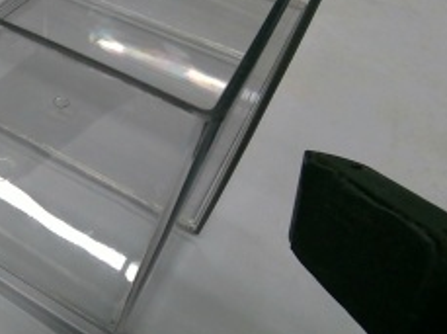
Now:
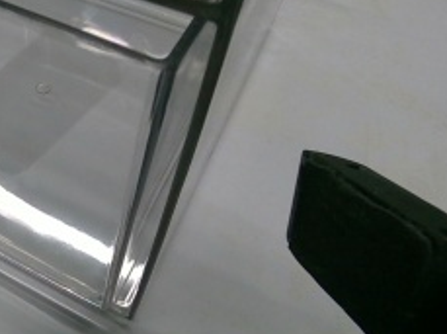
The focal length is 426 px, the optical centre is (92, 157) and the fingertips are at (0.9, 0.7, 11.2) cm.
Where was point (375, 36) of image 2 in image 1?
[405, 26]
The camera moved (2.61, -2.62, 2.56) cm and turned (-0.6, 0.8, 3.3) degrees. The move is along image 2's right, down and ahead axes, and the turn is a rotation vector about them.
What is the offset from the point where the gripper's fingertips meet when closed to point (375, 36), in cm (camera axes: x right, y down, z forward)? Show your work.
In image 1: (405, 26)
Lens distortion: small
With the camera's turn undone = (405, 26) rotated by (0.6, -0.8, -3.3) degrees = (389, 5)
Shift in y = 5 − 36 = -31 px
Pixels from centre = 5 − 157 = -152 px
Depth = (focal length × move down − pixels from centre × move ahead) / shift = (426 × (-2.62) − (-152) × 2.56) / (-31) = (-1116.12 − (-389.12)) / (-31) = -727 / (-31) = 23.5 cm
Right of the camera ≈ 15.7 cm
Down from the camera ≈ -6.8 cm
From the fingertips = (right, down, depth) − fingertips = (15.7, -6.8, 23.5) − (0.9, 0.7, 11.2) = (14.8, -7.5, 12.3) cm
Is that point where the fingertips would close? no
